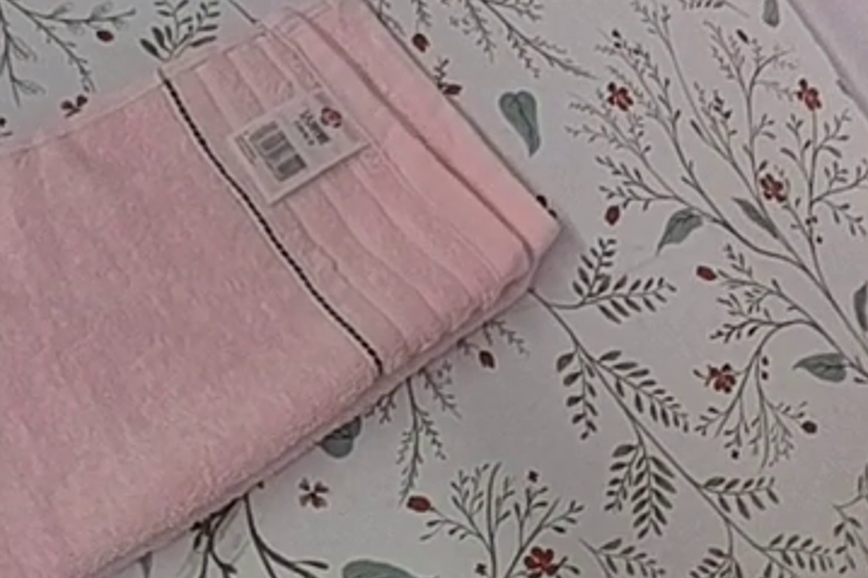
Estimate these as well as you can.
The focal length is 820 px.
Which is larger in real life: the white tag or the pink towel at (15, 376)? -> the pink towel
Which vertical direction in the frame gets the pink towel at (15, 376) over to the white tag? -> up
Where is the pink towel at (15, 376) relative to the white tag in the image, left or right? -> left
